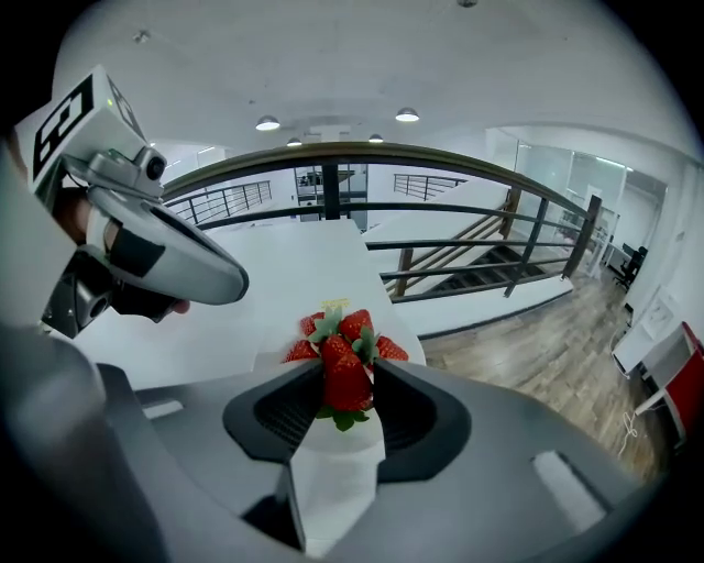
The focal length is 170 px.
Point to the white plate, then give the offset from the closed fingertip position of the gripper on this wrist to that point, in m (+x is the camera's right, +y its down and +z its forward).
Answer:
(275, 354), offset (-0.069, 0.023, 0.043)

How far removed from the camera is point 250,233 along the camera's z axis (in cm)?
48.2

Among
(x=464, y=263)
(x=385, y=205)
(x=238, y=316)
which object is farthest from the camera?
(x=464, y=263)

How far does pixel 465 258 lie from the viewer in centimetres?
261.2

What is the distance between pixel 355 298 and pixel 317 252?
16.7 cm

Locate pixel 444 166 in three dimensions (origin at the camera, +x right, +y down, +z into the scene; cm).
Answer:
(37.7, -45.5, 54.3)

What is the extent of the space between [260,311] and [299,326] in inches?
2.63

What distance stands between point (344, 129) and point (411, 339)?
666.3 cm

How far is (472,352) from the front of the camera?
2.962 feet

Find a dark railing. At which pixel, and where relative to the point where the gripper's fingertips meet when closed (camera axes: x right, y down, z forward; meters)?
(440, 166), offset (0.364, -0.505, 0.438)

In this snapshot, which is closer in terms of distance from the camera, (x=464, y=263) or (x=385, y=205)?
(x=385, y=205)

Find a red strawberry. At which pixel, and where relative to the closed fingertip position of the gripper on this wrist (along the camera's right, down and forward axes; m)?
(344,377), offset (0.003, 0.002, -0.022)

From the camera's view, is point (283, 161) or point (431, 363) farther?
point (431, 363)

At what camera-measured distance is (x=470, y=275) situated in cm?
247.1

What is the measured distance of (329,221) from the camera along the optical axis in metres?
0.523

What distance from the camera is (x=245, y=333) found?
0.564 feet

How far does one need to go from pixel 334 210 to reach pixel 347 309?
52.6 centimetres

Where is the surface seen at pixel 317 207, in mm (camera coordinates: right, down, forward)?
(-138, -289, 629)

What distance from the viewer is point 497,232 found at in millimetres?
2407

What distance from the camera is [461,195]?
203.7cm
